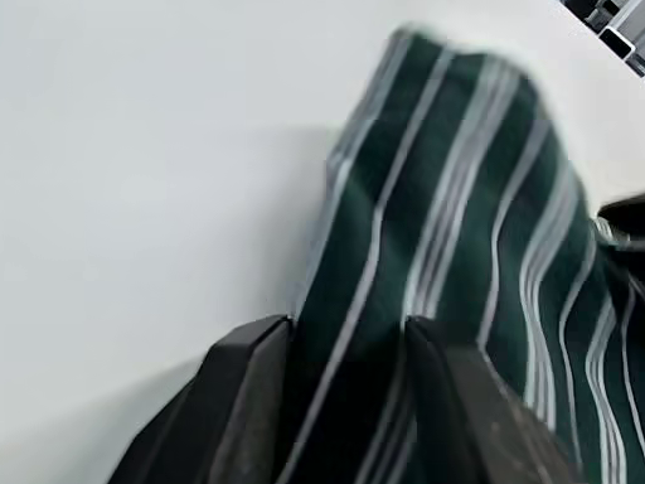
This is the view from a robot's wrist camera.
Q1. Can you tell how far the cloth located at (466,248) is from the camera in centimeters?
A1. About 11.7 cm.

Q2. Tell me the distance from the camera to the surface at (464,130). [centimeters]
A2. About 13.1 cm.

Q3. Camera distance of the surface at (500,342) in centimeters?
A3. About 10.8 cm.

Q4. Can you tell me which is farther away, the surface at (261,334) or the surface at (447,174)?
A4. The surface at (447,174).

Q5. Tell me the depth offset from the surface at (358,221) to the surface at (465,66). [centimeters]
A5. About 2.7 cm.

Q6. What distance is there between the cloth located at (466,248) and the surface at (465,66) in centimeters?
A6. About 6.5 cm.

